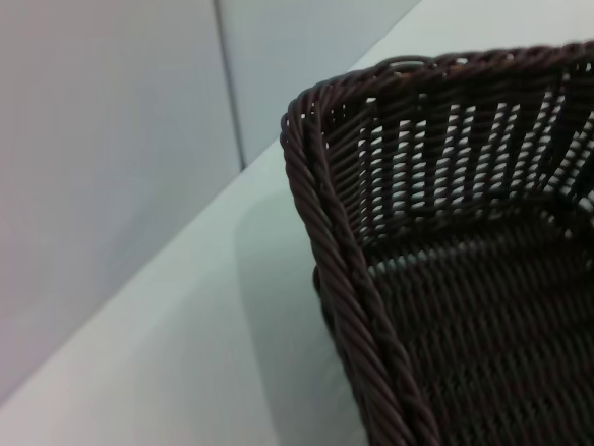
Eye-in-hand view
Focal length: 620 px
<question>If I'm looking through this camera, how far away is the spot at pixel (x=448, y=431)? (Unit: cm) Leave out the unit.</question>
<answer>33.8</answer>
<question>What distance is there between the spot at pixel (x=448, y=431) and the spot at pixel (x=284, y=190)? (Unit: cm) Leave out the unit.</question>
<answer>19.5</answer>
<question>For the spot at pixel (x=453, y=429) and the spot at pixel (x=457, y=226), whose distance to the camera is larger?</question>
<answer>spot at pixel (x=457, y=226)</answer>
<question>Looking at this photo, what's the depth of the spot at pixel (x=284, y=190)? (Unit: cm) Leave out the unit.</question>
<answer>44.6</answer>
<question>From the spot at pixel (x=457, y=226), how far is the spot at pixel (x=471, y=233)? (Unit: cm) Leave out the unit.</question>
<answer>1.0</answer>
<question>Depth reading at the spot at pixel (x=471, y=233)? (Unit: cm) Leave out the unit.</question>
<answer>41.5</answer>
